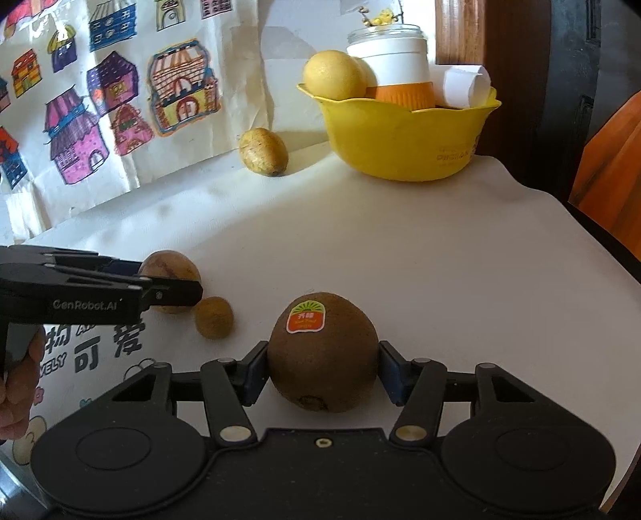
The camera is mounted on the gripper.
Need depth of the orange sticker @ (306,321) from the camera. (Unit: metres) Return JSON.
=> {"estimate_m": 0.121}
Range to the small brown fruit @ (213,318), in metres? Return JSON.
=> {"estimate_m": 0.182}
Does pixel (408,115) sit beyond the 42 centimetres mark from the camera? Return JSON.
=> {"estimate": false}
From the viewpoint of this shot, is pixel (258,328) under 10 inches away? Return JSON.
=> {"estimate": true}
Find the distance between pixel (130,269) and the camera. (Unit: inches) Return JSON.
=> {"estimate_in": 7.8}
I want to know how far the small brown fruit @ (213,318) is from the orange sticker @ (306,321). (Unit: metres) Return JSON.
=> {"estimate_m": 0.088}
